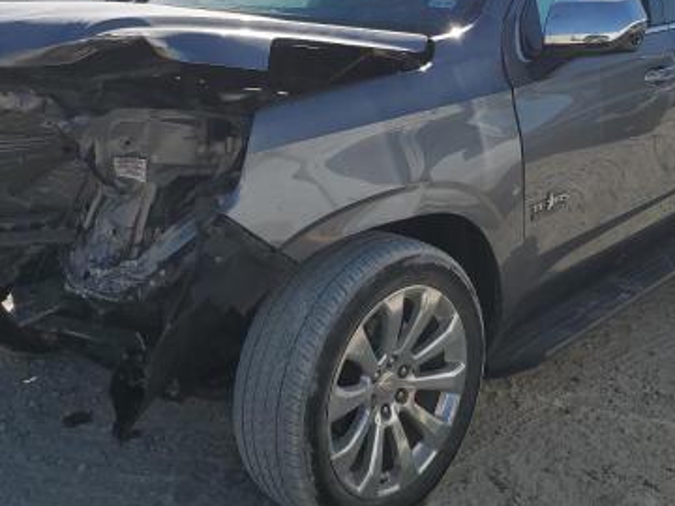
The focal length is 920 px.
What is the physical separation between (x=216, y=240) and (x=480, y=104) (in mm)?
951

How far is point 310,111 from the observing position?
2.40 m

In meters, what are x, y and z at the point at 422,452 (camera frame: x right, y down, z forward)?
(0.25, 0.58, 2.76)

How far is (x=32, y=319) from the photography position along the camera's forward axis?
106 inches

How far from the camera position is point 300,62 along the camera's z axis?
2.46 m

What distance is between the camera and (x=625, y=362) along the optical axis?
150 inches

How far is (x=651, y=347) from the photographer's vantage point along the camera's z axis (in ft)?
12.9

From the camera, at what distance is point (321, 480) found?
8.01ft

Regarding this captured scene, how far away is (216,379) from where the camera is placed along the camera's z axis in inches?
102

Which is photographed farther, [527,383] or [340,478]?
[527,383]

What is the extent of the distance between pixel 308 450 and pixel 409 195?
0.74m

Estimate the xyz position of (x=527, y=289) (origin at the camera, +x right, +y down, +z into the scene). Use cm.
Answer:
(64, 12, 312)

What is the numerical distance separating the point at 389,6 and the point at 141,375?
1.48 meters

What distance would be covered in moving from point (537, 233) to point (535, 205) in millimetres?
108

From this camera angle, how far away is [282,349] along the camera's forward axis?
2349 millimetres

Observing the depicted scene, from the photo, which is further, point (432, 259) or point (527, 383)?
point (527, 383)

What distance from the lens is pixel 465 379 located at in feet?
9.20

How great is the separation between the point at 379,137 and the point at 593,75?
3.52 ft

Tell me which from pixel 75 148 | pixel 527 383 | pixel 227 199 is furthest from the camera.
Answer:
pixel 527 383

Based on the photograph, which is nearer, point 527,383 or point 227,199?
point 227,199

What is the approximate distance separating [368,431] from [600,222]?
1.32 metres

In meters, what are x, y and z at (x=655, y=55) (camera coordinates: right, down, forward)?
(1.22, -0.76, 3.50)

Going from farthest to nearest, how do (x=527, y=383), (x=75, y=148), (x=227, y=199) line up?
(x=527, y=383)
(x=75, y=148)
(x=227, y=199)
